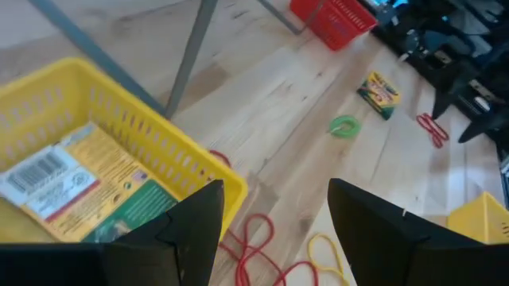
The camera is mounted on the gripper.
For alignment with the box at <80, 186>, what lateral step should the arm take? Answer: The horizontal offset in the image from the tool tip to the box at <80, 186> is 13.7 cm left.
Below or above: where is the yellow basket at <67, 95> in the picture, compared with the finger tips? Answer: The yellow basket at <67, 95> appears above the finger tips in the picture.
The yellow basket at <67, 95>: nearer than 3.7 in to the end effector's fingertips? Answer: no
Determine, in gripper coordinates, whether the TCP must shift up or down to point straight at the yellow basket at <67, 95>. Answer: For pointing at the yellow basket at <67, 95>, the required vertical shift in gripper coordinates is up.
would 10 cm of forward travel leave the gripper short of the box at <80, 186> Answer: no
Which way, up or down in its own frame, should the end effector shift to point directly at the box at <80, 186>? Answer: In gripper coordinates, the vertical direction toward the box at <80, 186> is down.
